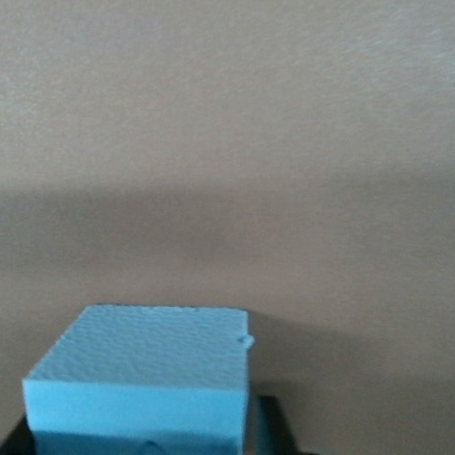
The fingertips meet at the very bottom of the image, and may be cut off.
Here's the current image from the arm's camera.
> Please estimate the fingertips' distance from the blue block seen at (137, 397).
approx. 0.06 m
